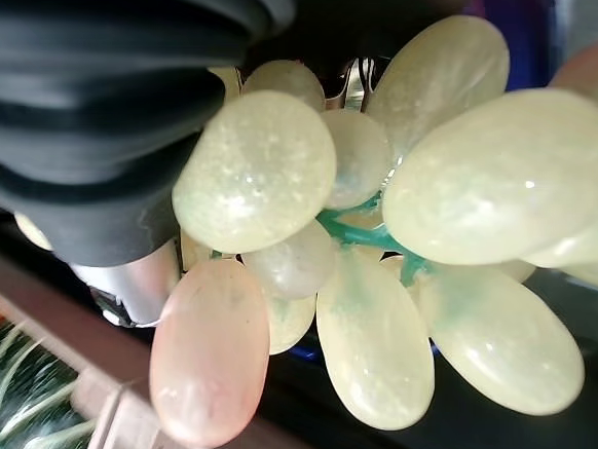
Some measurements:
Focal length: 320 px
Query: distance from camera to the surface at (160,306)?
Result: 78 mm.
Query: distance from camera to the surface at (285,225)?
Result: 63 mm.
Query: distance from camera to the surface at (479,150)?
Result: 58 mm.
Query: distance from camera to the surface at (132,299)?
Result: 72 mm.
Query: distance from camera to the surface at (445,76)?
Result: 75 mm.
Query: distance from camera to the surface at (170,306)?
Result: 78 mm.
Query: How far into the scene is the surface at (186,416), counting from the camera?
Result: 68 mm.
